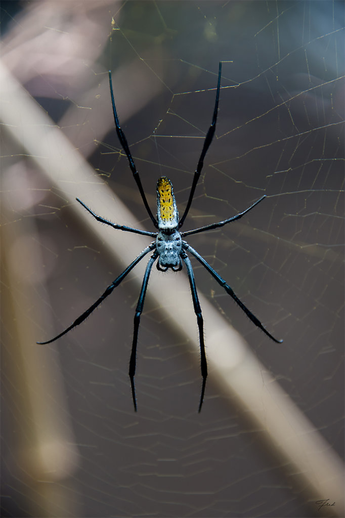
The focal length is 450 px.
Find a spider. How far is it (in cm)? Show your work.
Location: (169, 246)
Edges: (135, 409), (220, 62)
Size in pixels = √((220 - 135)² + (409 - 62)²) = 357 px
True size ≈ 10.4 cm
Distance = focal length × true size / size in pixels = 450 × 10.4 / 357 = 13.1 cm
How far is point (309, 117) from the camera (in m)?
0.17
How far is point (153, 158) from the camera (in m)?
0.18
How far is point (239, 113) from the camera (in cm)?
17.2
